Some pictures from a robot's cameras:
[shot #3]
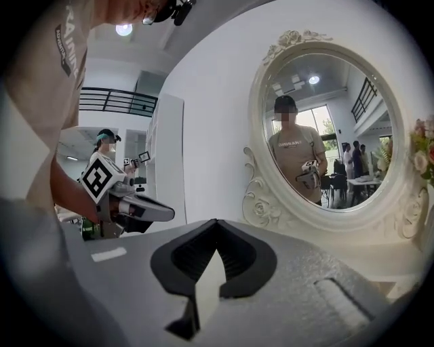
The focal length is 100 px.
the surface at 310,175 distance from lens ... 24.8 cm
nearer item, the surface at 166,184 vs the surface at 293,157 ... the surface at 293,157
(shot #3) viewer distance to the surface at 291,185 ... 28.0 cm
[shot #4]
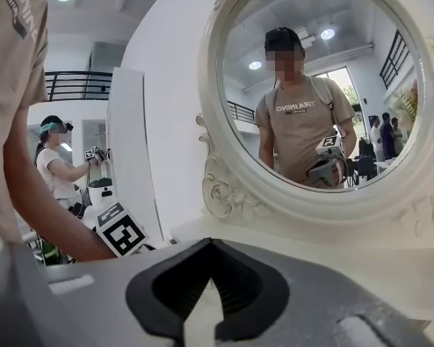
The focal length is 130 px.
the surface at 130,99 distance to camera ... 78.3 cm
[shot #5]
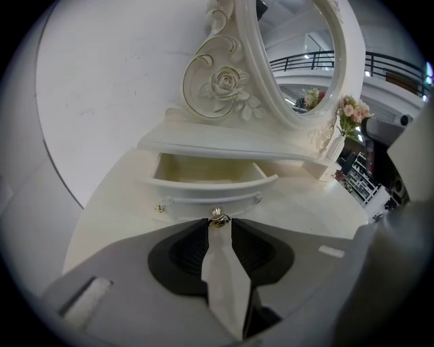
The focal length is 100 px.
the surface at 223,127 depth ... 23.1 cm
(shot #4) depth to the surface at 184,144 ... 51.9 cm
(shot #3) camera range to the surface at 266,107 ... 33.6 cm
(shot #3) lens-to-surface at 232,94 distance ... 45.1 cm
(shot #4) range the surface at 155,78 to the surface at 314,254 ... 102.8 cm
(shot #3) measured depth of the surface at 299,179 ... 26.9 cm
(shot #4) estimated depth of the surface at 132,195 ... 78.7 cm
